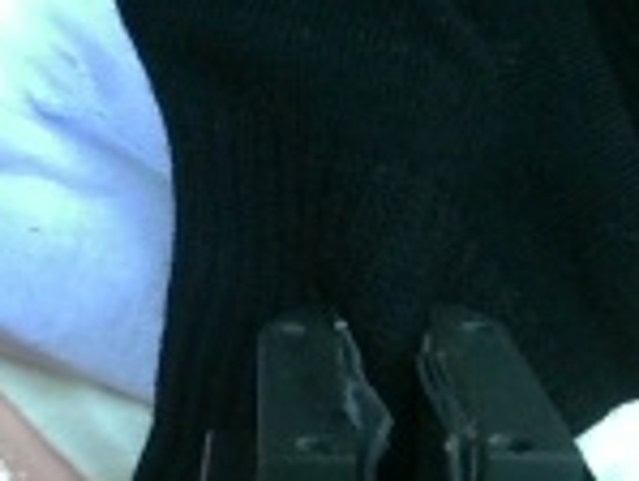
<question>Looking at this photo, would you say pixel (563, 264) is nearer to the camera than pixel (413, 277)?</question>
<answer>No.</answer>
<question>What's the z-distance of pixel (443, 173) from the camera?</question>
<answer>Roughly 12.1 centimetres.</answer>
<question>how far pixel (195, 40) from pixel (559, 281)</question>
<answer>Roughly 6.1 centimetres.</answer>
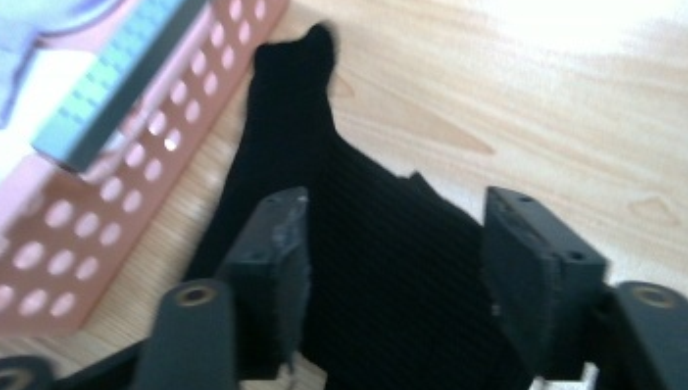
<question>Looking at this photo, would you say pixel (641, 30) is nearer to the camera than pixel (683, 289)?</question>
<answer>No.</answer>
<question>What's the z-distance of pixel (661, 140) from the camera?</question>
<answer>Roughly 19.1 centimetres.</answer>
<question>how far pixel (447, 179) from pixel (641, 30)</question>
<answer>Roughly 13.0 centimetres.</answer>
